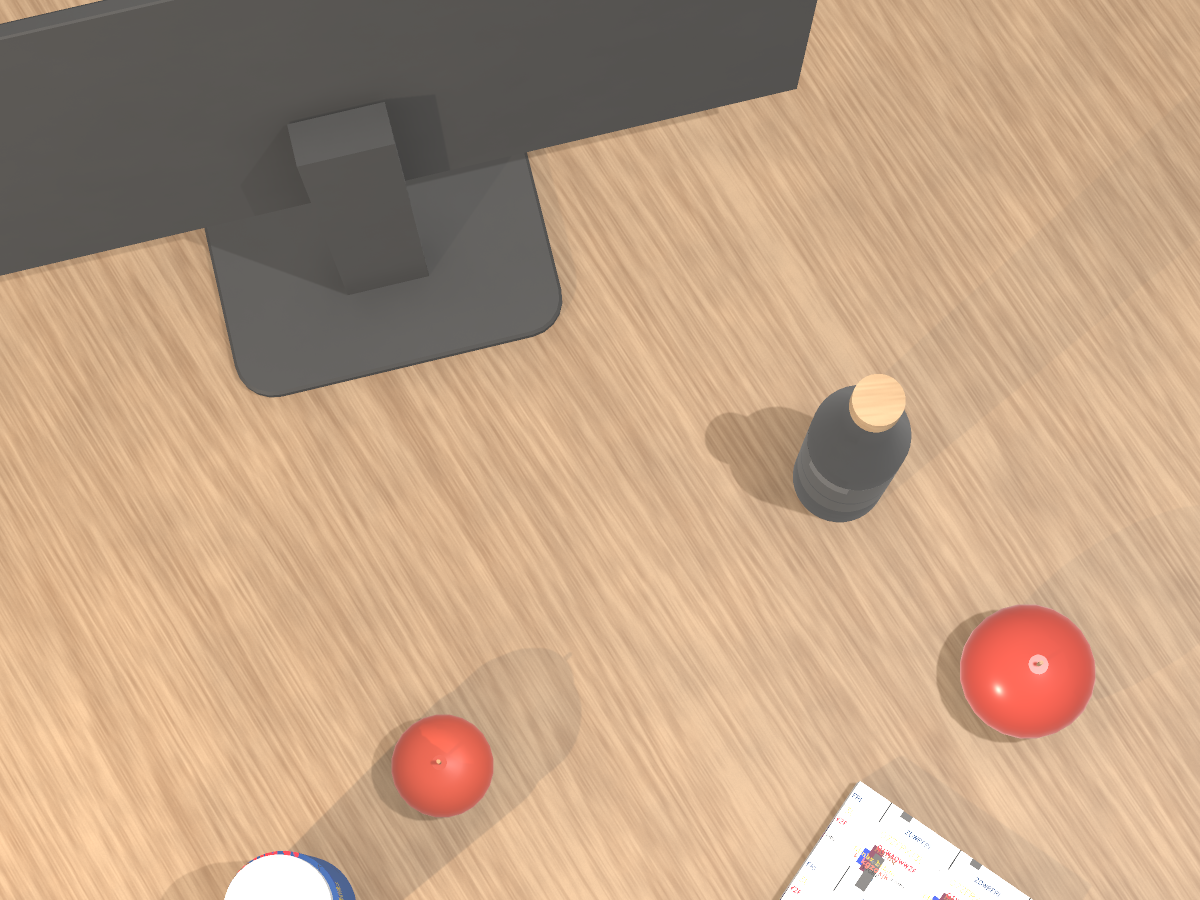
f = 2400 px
In camera coordinates, the bottle located at <853, 449> has a depth of 1.39 m.
The spot at <889, 836> appears at a camera distance of 1.50 m.
The segment joining the bottle located at <853, 449> and the monitor located at <334, 102> has a length of 0.36 m.
The distance between the camera and the spot at <793, 50> comes out to 1.41 m.
